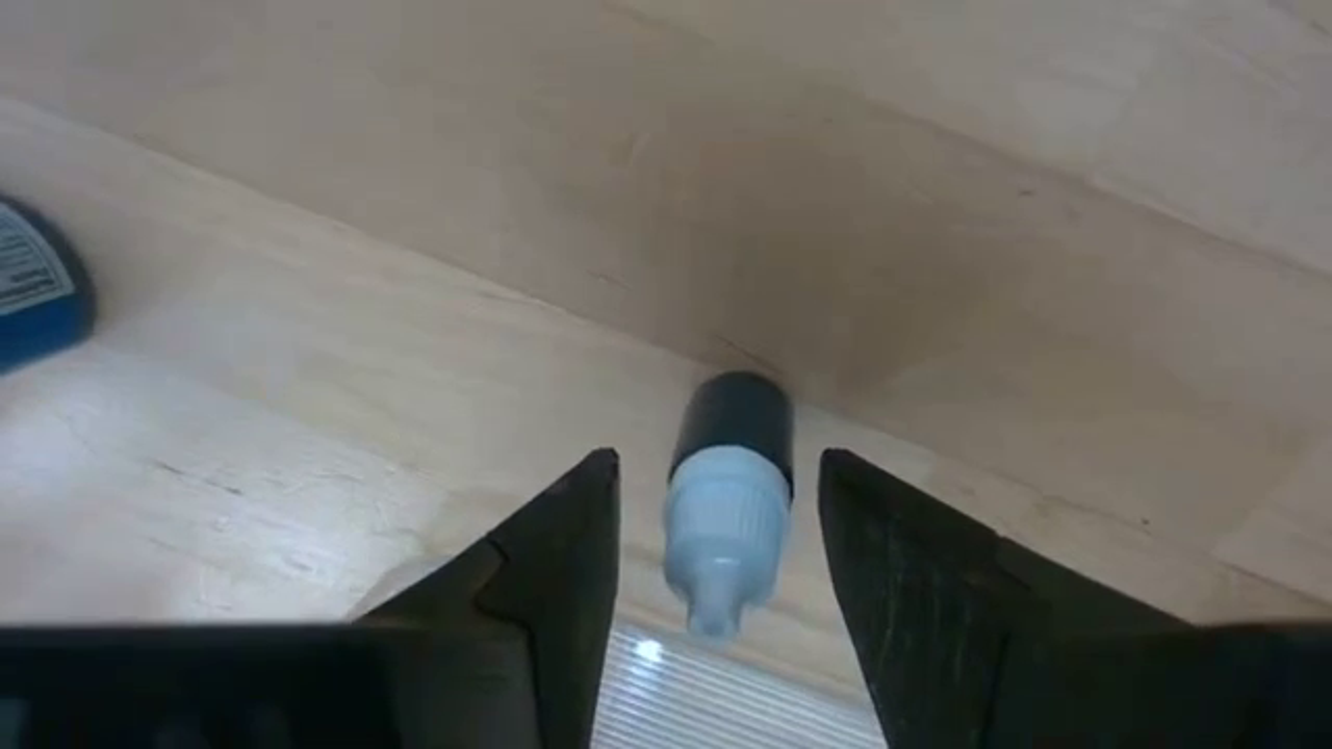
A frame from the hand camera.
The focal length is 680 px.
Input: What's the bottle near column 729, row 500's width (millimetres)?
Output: 16 millimetres
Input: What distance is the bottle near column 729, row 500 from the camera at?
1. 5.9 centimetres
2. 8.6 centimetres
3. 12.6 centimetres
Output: 2
